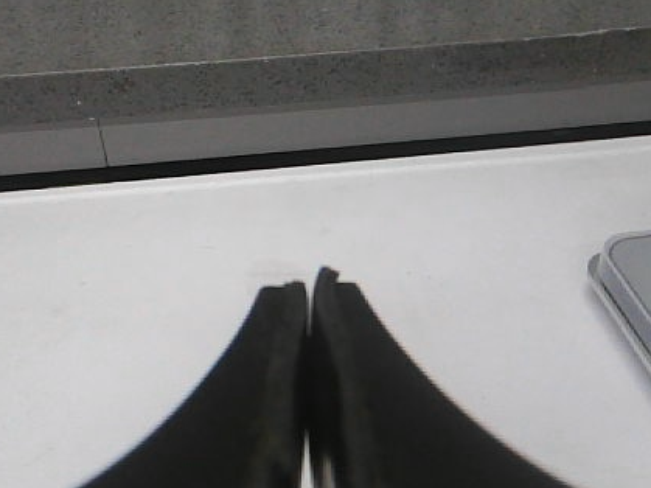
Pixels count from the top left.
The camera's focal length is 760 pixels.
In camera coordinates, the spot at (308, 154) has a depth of 59 centimetres.
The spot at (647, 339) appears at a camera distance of 40 centimetres.
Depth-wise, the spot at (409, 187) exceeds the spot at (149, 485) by 50 centimetres.
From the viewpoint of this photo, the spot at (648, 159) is 59 centimetres away.
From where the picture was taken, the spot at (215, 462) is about 7 centimetres away.
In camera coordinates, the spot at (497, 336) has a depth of 45 centimetres.
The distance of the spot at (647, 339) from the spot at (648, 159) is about 23 centimetres.
